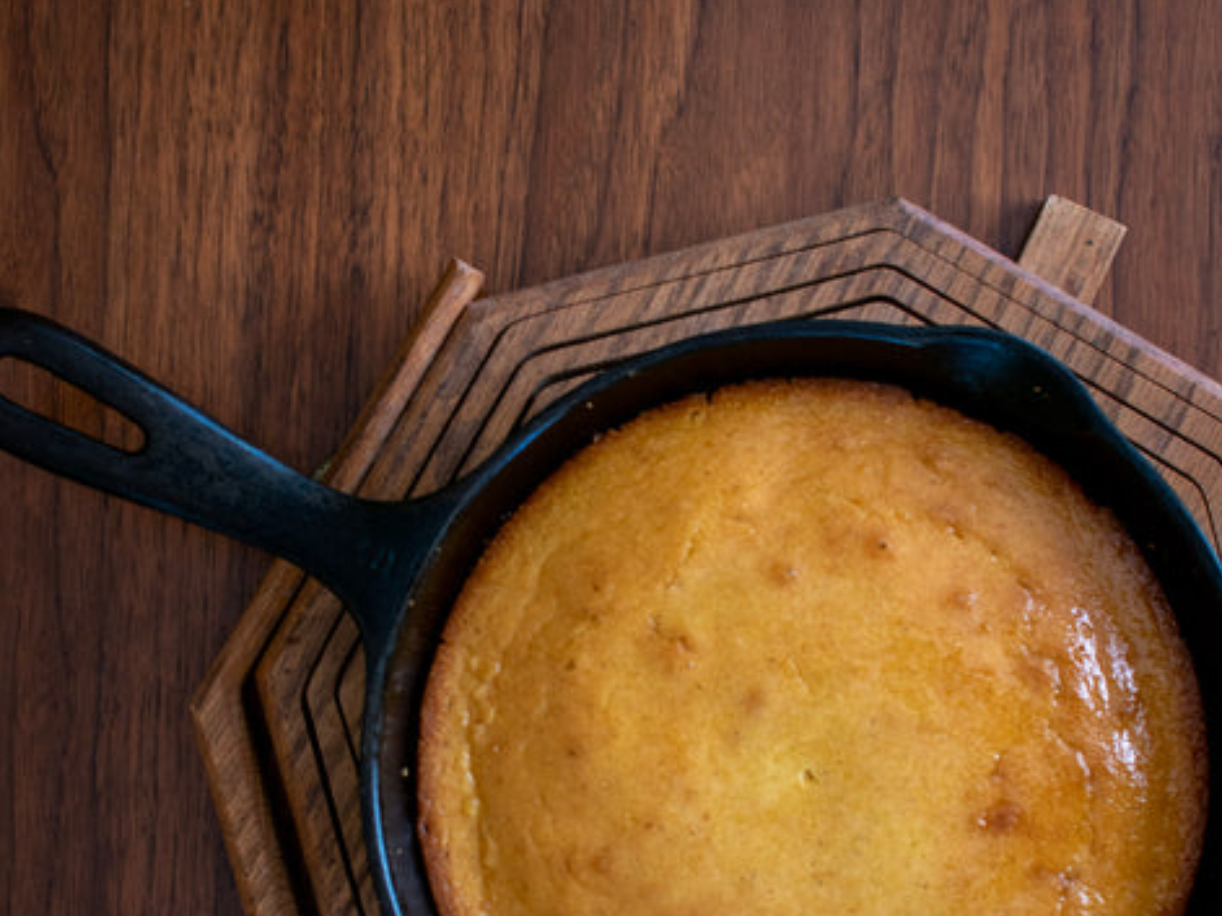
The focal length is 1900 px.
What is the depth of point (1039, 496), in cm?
45.8
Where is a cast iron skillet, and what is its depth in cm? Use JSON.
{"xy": [426, 579], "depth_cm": 46.0}
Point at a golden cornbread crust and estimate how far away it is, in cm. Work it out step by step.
Pixel: (810, 777)
Edge pixels: (421, 753), (1199, 792)
Apparent span = √((1199 - 421)² + (792 - 753)²) = 779 px
Actual span ≈ 18.5 cm
Depth = focal length × actual span / apparent span = 1900 × 18.5 / 779 = 45.1 cm
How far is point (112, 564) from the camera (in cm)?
54.0
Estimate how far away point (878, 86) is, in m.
0.535
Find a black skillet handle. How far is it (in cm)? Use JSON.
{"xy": [177, 460], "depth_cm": 44.9}
